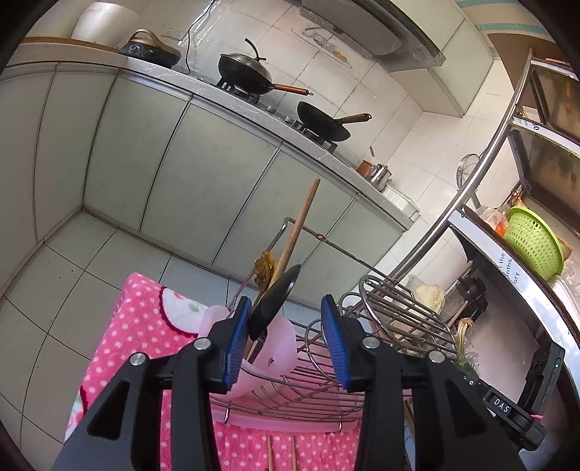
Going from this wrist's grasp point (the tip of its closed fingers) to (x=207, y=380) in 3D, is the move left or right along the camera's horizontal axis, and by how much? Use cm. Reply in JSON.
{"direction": "left", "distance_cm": 2.7}

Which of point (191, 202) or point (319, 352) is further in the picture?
point (191, 202)

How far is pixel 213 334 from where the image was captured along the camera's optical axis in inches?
3.36

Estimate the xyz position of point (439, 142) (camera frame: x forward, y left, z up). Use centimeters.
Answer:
(104.0, -92.9, 63.7)

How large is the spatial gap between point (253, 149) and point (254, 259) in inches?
20.53

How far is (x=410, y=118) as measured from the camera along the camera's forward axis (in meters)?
1.263

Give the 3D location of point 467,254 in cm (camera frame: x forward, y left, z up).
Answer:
(57.2, -59.9, -2.8)

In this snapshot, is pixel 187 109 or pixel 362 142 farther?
pixel 362 142

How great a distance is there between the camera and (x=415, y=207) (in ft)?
3.368

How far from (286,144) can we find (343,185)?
304mm

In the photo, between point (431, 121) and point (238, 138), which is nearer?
point (238, 138)

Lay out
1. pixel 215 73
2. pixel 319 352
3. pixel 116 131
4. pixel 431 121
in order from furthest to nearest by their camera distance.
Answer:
1. pixel 431 121
2. pixel 215 73
3. pixel 116 131
4. pixel 319 352

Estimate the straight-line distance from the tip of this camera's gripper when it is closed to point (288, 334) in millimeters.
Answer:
59

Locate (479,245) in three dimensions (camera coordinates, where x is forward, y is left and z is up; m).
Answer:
(0.383, -0.446, 0.001)

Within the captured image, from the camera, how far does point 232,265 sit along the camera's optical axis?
107.9 centimetres

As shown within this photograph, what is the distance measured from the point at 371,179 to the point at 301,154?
0.573 meters

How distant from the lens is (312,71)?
1056 mm

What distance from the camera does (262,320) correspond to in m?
0.108

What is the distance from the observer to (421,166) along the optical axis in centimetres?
113.1

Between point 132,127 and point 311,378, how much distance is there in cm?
99.8

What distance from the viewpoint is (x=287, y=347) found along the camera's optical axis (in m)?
0.165

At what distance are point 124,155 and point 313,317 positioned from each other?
1.321 meters

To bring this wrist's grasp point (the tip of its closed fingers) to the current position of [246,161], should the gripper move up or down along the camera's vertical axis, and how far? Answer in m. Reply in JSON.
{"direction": "up", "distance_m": 0.360}

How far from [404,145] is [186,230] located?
149.3 cm

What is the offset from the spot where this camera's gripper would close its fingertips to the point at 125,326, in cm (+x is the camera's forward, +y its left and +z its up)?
(8.8, 21.1, -7.0)

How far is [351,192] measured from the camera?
36.84 inches

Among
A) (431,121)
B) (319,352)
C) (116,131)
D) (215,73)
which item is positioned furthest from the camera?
(431,121)
